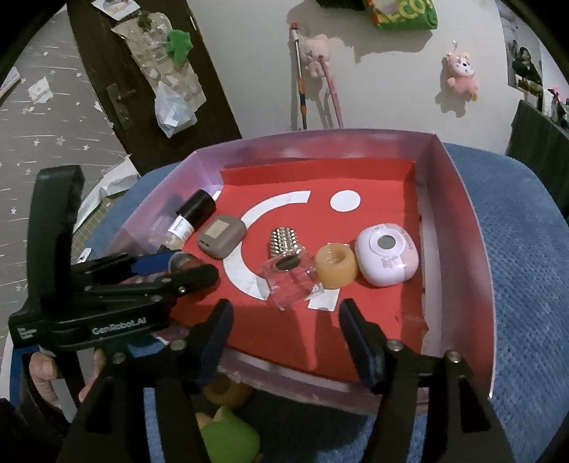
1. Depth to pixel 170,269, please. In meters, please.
0.188 m.
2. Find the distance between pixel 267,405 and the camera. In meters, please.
0.119 m.
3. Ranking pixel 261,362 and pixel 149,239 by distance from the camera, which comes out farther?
Pixel 149,239.
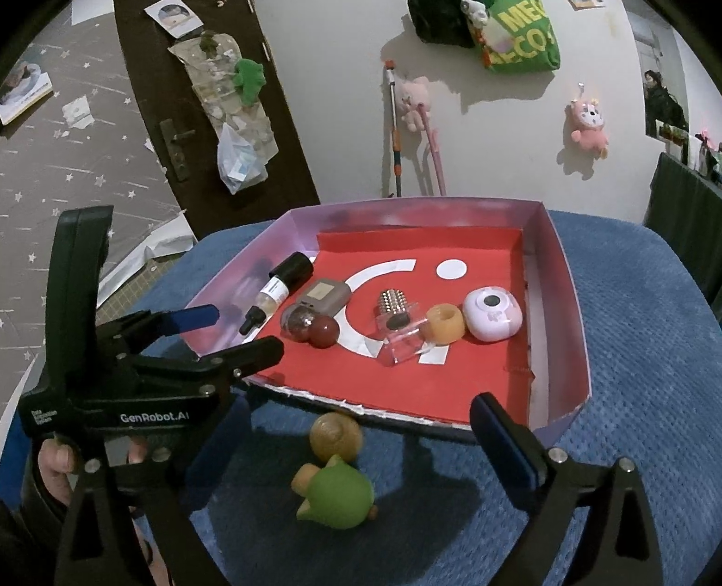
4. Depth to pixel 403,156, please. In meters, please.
1.256 m.
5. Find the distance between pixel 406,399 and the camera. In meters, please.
0.188 m.
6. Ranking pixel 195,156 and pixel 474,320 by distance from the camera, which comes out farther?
Pixel 195,156.
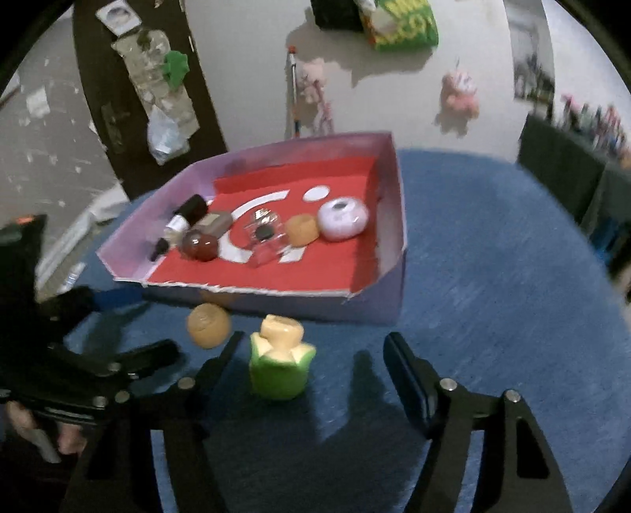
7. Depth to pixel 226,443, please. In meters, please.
0.116 m.
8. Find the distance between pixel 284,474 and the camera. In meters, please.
0.100 m.
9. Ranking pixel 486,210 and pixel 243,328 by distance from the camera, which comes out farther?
Pixel 486,210.
